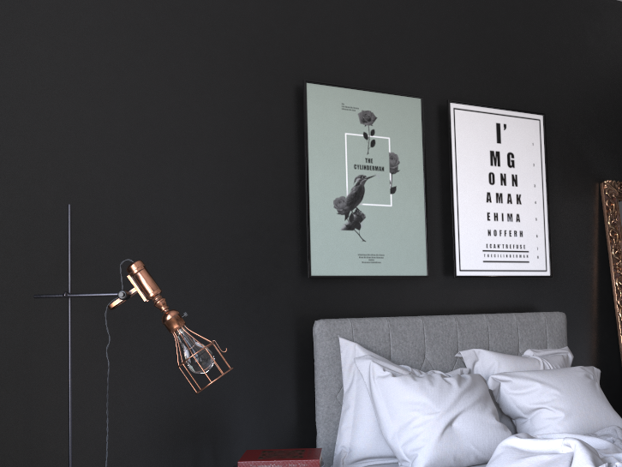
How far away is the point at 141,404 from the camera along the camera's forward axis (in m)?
3.63

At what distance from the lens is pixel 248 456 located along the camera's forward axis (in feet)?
10.8

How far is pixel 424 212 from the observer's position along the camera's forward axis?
14.5 ft

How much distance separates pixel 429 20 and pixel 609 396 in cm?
276

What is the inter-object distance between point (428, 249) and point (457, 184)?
0.46 m

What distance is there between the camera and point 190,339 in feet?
9.69

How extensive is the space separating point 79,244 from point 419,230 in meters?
1.90

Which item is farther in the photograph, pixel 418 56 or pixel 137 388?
pixel 418 56

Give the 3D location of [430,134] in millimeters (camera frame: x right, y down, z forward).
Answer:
(720, -593, 4574)

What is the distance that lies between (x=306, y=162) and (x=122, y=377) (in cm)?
146

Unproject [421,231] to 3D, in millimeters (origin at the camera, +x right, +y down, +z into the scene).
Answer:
(642, -10, 4406)

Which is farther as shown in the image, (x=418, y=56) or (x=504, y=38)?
(x=504, y=38)

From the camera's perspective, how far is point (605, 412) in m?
3.91

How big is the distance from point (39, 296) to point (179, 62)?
4.97 feet

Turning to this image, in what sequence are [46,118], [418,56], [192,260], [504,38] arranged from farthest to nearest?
1. [504,38]
2. [418,56]
3. [192,260]
4. [46,118]

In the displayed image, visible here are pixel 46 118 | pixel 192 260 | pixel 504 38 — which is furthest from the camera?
pixel 504 38

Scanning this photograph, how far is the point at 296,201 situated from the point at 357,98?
71cm

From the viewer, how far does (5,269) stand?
3.43m

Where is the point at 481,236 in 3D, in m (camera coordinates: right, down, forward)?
(1.05, 0.02, 4.61)

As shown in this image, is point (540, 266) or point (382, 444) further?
point (540, 266)

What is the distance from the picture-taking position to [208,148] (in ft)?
12.9

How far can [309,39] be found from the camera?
168 inches

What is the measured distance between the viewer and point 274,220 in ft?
13.3
